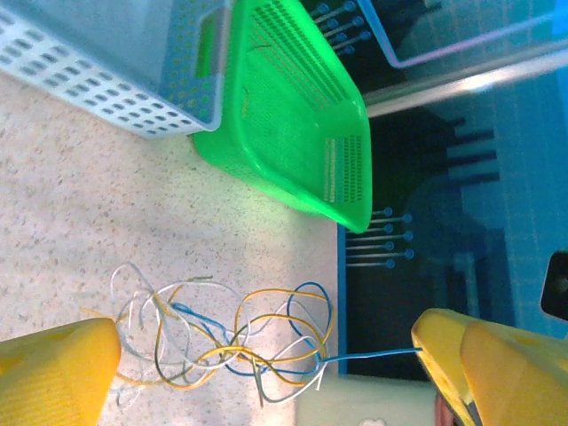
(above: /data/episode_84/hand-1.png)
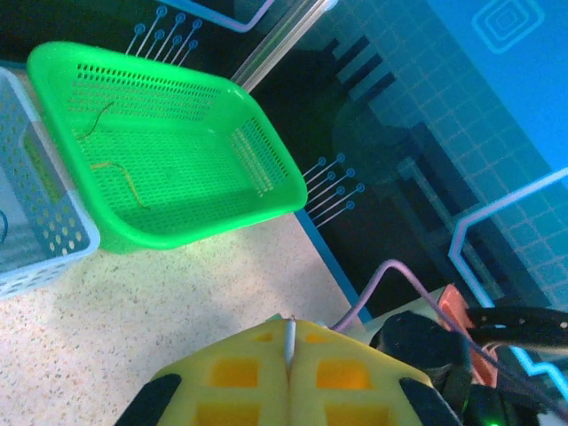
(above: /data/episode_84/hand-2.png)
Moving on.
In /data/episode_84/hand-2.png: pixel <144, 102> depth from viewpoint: 0.509 meters
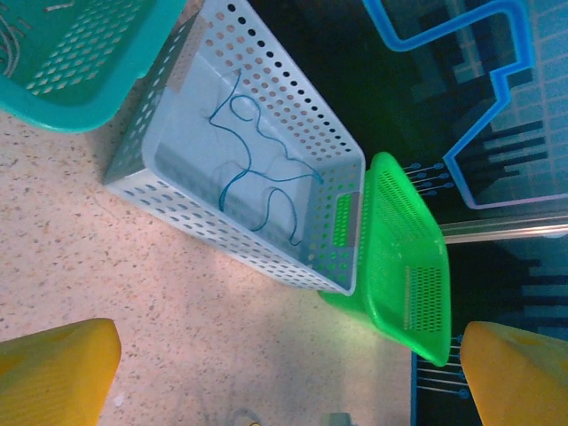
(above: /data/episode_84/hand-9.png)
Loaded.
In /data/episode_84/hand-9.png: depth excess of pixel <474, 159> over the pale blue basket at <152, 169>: 0.417 meters
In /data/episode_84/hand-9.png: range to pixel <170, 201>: 0.259 meters
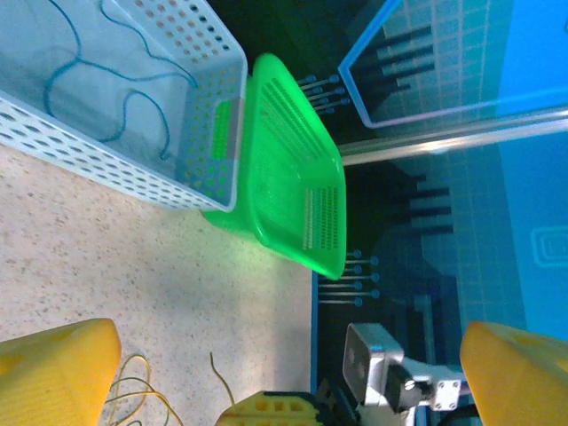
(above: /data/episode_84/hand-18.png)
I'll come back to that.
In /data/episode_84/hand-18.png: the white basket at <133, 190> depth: 0.324 meters
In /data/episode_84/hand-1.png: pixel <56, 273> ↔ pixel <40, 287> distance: 0.014 meters
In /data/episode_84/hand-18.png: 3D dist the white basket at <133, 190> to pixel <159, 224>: 0.065 meters
